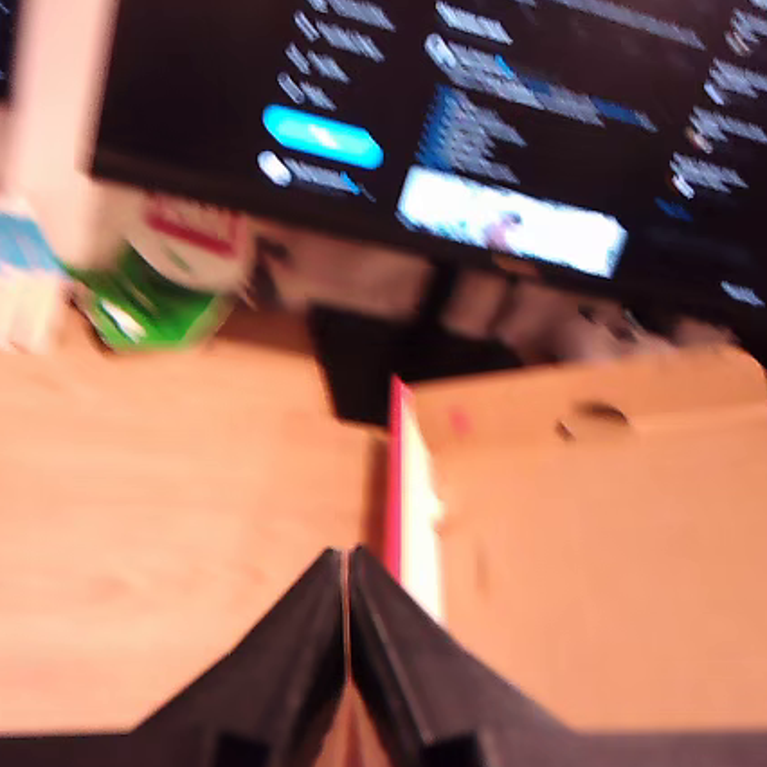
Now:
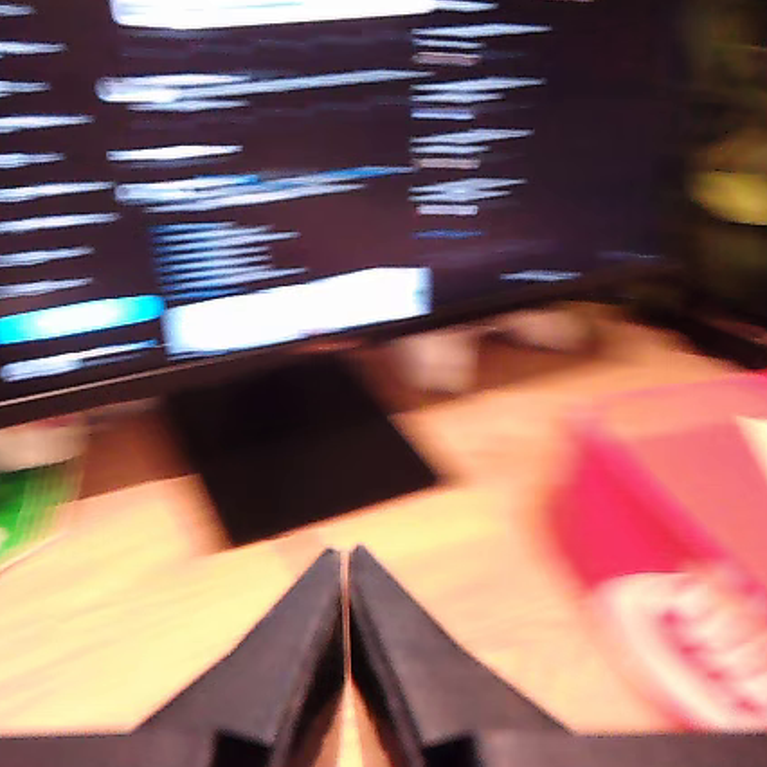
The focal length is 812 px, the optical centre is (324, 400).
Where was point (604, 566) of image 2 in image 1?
hidden
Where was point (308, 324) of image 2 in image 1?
[499, 237]
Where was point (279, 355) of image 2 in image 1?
[459, 255]
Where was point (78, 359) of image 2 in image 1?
[297, 172]
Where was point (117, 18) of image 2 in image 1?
out of view
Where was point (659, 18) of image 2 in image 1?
out of view
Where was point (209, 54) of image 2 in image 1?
out of view
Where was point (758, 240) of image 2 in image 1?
out of view
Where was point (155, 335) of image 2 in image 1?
[369, 182]
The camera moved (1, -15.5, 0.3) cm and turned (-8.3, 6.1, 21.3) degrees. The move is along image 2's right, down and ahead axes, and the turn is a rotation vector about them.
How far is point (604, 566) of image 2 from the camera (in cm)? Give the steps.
Match in image 1: hidden, so can't triangulate
Estimated depth ≈ 47.2 cm
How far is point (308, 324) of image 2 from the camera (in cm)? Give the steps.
Match in image 1: (499, 237)
Lens distortion: small
With the camera's turn undone = (499, 237) rotated by (8.3, -6.1, -21.3) degrees = (323, 77)
Disparity in y = 77 − 324 = -247 px
Pixels from centre = 77 − 400 = -323 px
Depth = (focal length × move down − pixels from centre × move ahead) ÷ disparity = (812 × (-15.5) − (-323) × 0.3) ÷ (-247) = (-12586 − (-96.9)) ÷ (-247) = -12489.1 ÷ (-247) = 50.6 cm
